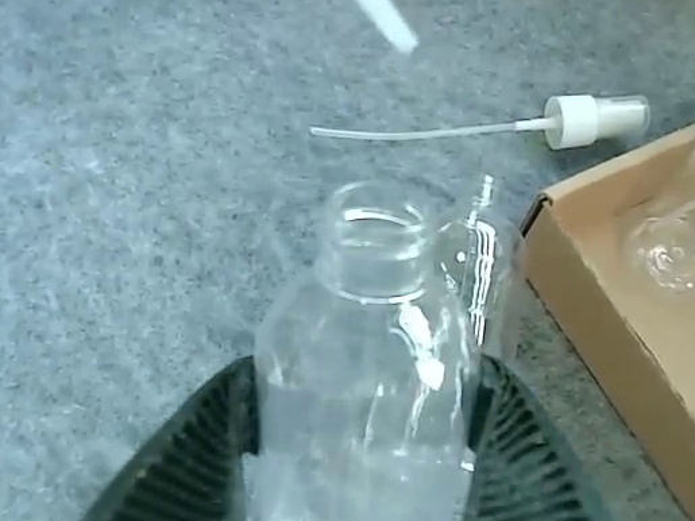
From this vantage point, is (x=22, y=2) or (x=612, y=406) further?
(x=22, y=2)

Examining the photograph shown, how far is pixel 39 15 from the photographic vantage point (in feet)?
0.954

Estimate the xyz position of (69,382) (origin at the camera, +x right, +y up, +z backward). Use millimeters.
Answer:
(-92, -41, -209)

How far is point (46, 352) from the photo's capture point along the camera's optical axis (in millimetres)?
213

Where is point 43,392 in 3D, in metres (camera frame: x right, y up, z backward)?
(-0.099, -0.043, -0.207)

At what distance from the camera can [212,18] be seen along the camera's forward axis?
0.968 ft

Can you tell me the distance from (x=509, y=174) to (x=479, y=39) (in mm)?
82

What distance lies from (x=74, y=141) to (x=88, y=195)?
2.8 cm

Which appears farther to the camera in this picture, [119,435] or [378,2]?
[378,2]

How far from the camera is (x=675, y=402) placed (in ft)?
0.578

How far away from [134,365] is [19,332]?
4.1cm

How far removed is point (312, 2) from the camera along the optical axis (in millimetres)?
304

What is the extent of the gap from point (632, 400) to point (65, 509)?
0.182 metres

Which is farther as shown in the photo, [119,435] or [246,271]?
[246,271]

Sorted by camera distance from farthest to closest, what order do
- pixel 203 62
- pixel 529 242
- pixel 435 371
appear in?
1. pixel 203 62
2. pixel 529 242
3. pixel 435 371

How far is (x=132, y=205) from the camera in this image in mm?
243

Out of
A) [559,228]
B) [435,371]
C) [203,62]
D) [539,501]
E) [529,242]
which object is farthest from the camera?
[203,62]

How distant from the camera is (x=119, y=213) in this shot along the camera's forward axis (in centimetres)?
24.1

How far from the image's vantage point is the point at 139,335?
218 mm

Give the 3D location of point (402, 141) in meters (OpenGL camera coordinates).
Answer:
(0.024, 0.052, -0.265)

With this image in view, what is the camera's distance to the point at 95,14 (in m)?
0.293

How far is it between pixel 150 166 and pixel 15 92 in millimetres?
71

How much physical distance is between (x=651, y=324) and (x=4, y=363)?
0.758 ft
